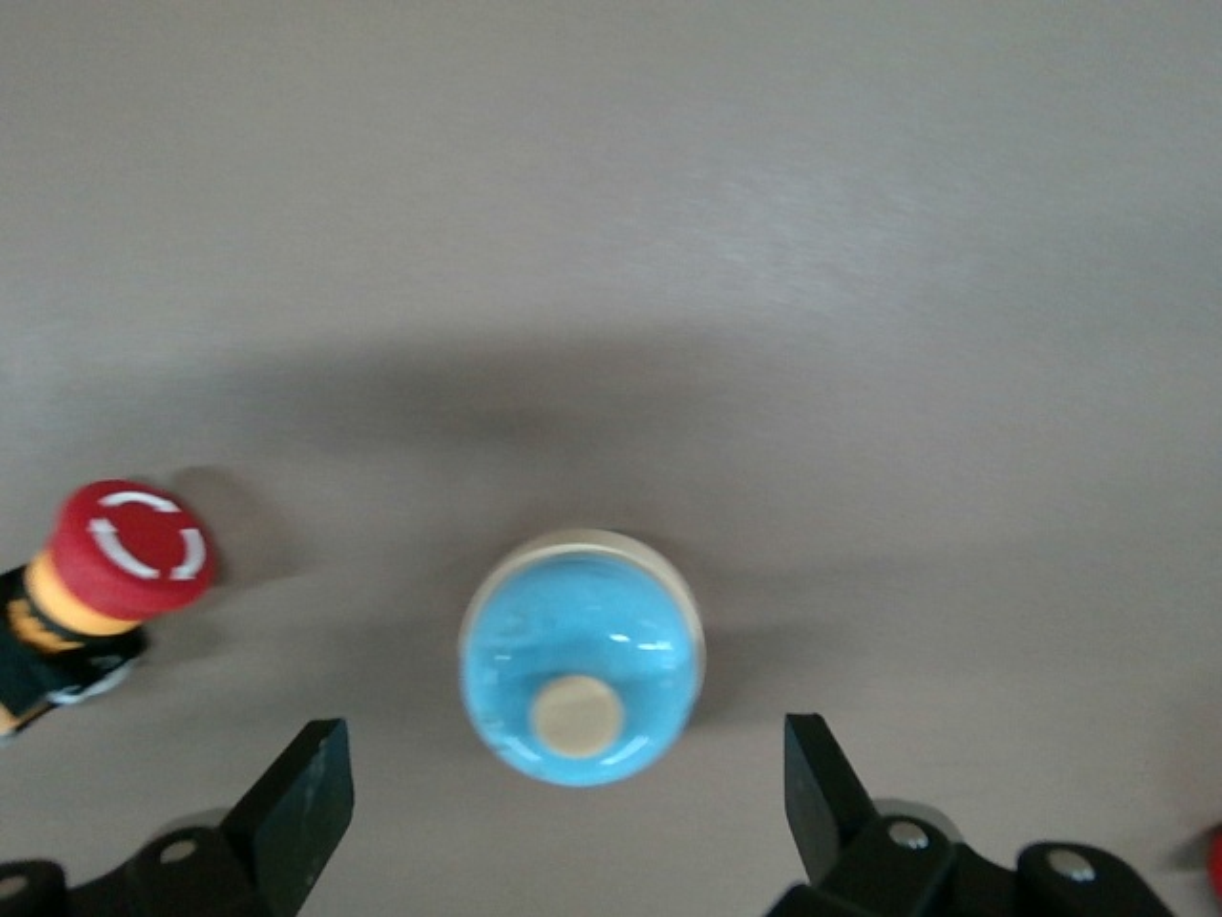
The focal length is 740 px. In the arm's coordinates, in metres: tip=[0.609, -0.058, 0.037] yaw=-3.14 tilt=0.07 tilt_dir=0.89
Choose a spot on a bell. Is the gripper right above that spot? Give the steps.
Bell: at (579, 654)
Spot straight below the gripper: (570, 713)
Error right in the image ≈ 0.002 m
Error up in the image ≈ 0.013 m
Image right, in the arm's axes = (cos(yaw), sin(yaw)) = (cos(-3.14), sin(-3.14)) = (-1.000, -0.002)
Image up, in the arm's axes = (-sin(yaw), cos(yaw)) = (0.002, -1.000)
Move = error right * image right + error up * image up = 0.002 * (-1.000, -0.002) + 0.013 * (0.002, -1.000) = (-0.002, -0.013) m
Target = tip + move = (0.609, -0.058) + (-0.002, -0.013) = (0.607, -0.071) m
Length of the move = sqrt((-0.002)^2 + (-0.013)^2) = 0.013 m
Lined up (within 0.02 m)? 0.013 < 0.02, so yes
